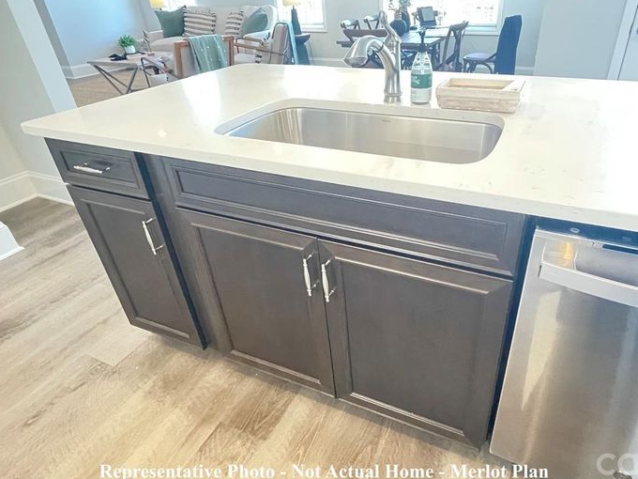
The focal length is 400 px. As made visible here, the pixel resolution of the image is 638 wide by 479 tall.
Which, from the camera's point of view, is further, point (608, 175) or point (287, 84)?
point (287, 84)

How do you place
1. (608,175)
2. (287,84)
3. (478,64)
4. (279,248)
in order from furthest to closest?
(478,64)
(287,84)
(279,248)
(608,175)

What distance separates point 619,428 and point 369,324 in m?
0.63

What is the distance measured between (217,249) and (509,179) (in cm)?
85

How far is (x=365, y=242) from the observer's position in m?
0.94

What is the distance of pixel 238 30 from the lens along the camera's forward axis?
6.04 m

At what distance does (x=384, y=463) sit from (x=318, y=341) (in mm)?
434

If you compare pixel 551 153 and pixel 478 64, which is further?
pixel 478 64

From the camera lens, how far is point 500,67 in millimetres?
3502

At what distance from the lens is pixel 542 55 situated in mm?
2723

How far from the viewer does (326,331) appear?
118 cm

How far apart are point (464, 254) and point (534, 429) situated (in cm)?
54

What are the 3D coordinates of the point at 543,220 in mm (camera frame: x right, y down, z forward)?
(430, -37, 714)

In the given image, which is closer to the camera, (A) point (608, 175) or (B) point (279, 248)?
(A) point (608, 175)

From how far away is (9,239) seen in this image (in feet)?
8.37

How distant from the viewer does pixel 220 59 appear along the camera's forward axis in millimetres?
3610

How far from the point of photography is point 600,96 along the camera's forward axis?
3.73 feet

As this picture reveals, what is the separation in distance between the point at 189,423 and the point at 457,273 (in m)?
1.10

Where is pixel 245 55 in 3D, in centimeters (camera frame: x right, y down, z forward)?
(-86, -223, 495)

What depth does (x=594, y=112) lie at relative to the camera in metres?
1.01

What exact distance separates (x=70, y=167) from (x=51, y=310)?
102cm

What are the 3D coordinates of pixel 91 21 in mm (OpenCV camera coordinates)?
(-3749, -3682, 7208)

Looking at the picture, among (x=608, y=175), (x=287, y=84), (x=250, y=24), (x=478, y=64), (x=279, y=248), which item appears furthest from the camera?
(x=250, y=24)
